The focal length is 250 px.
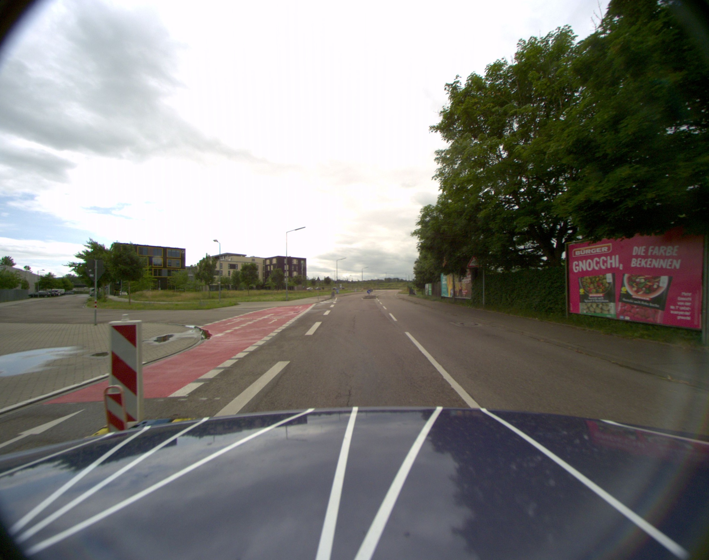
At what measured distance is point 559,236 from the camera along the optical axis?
11.5 metres

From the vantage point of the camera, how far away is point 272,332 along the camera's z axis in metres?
9.87

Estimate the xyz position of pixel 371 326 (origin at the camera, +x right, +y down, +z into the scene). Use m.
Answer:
(0.66, 1.84, 10.58)

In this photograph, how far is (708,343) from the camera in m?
5.59

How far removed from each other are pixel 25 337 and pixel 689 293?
21.5 m

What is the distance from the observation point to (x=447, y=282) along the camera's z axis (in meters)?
23.3

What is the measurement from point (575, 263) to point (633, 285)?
202 cm

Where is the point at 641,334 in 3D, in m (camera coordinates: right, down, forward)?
(7.90, 1.44, 6.89)

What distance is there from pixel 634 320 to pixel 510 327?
3242 mm

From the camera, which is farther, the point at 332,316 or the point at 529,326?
the point at 332,316

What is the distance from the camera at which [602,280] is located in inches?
319

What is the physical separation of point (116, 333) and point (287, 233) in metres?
21.3

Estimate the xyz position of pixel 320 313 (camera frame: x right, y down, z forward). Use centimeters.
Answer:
(-237, 201, 1652)

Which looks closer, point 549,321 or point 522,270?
point 549,321

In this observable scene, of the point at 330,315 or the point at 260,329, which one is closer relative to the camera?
the point at 260,329

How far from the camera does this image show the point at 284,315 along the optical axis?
15607mm

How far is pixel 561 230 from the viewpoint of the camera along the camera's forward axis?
11.4 m

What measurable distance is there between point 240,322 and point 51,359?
676 cm

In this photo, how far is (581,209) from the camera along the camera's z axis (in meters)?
5.70

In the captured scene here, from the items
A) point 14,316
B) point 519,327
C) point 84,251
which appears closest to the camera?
point 519,327

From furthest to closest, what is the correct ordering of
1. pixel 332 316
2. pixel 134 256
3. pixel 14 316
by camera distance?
pixel 134 256, pixel 14 316, pixel 332 316

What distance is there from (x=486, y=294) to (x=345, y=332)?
415 inches

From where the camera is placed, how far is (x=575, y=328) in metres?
8.70
